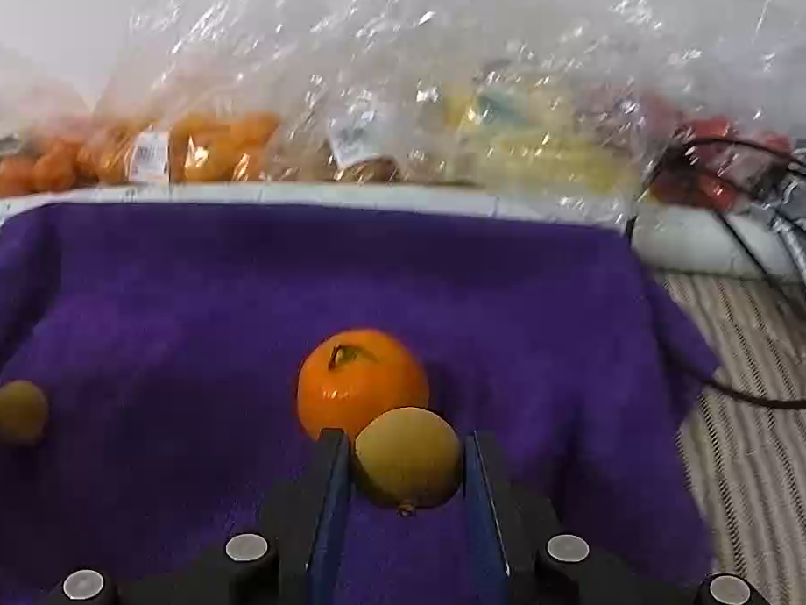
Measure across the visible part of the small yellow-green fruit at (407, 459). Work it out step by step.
True size ≈ 2.3 cm
Edge pixels: (407, 407), (407, 511)
Apparent size = 511 − 407 = 104 px
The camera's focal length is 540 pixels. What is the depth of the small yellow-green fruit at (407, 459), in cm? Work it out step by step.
Distance from the camera = focal length × true size ÷ apparent size = 540 × 2.3 ÷ 104 = 11.9 cm
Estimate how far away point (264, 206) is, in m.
0.256
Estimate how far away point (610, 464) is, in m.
0.149
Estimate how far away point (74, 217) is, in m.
0.276
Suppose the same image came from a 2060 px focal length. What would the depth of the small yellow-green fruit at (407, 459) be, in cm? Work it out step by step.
Distance from the camera = focal length × true size ÷ apparent size = 2060 × 2.3 ÷ 104 = 45.6 cm
